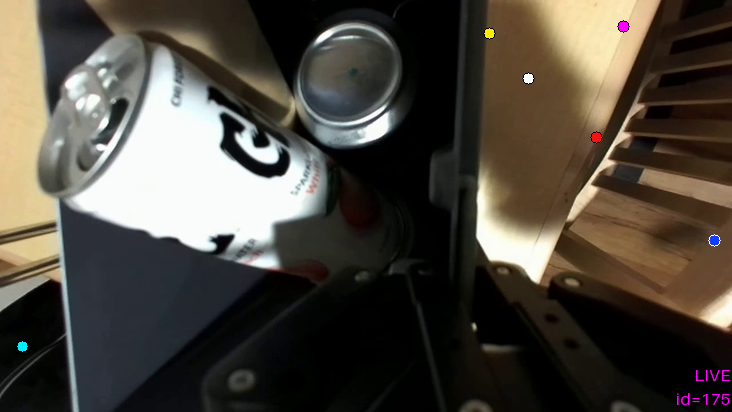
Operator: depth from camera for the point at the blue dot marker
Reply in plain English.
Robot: I'd estimate 402 millimetres.
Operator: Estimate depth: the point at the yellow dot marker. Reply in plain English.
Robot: 449 millimetres from the camera.
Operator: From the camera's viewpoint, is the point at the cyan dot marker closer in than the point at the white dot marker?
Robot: No.
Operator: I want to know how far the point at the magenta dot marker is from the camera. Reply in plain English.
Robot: Depth: 430 millimetres.
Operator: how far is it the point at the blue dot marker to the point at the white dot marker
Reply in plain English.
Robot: About 238 millimetres apart.
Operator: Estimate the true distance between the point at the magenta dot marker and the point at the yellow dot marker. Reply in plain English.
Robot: 133 millimetres or so.
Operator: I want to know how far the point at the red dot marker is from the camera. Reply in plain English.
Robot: About 451 millimetres from the camera.
